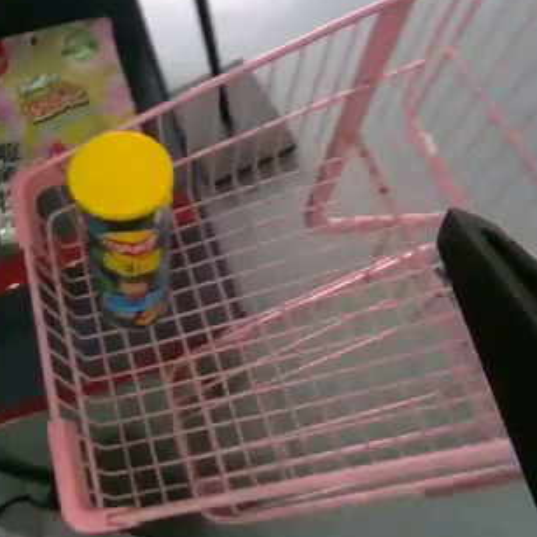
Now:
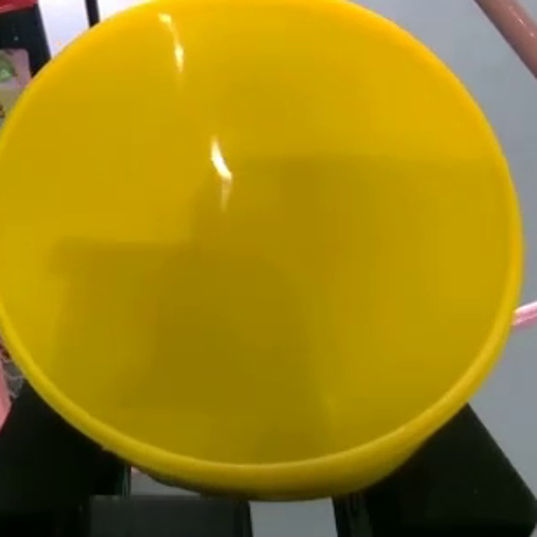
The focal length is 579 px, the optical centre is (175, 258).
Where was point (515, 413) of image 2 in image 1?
out of view
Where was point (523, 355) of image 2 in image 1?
out of view
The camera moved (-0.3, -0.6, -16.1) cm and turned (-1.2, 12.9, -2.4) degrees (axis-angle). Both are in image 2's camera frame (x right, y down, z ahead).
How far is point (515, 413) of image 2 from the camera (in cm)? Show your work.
Match in image 1: out of view, so can't triangulate
Estimated depth ≈ 128.9 cm
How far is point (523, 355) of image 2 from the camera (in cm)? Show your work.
Match in image 1: out of view, so can't triangulate
Estimated depth ≈ 132.7 cm
